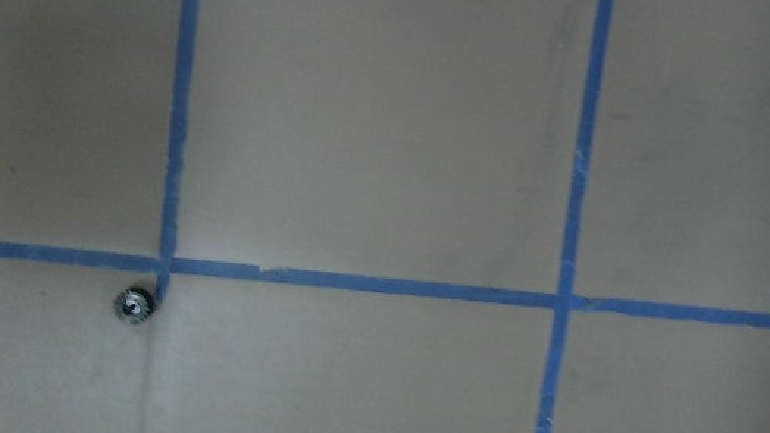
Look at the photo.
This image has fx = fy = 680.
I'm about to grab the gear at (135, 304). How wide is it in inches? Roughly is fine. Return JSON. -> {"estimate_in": 1}
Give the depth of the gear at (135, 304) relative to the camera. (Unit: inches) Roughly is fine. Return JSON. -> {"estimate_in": 16}
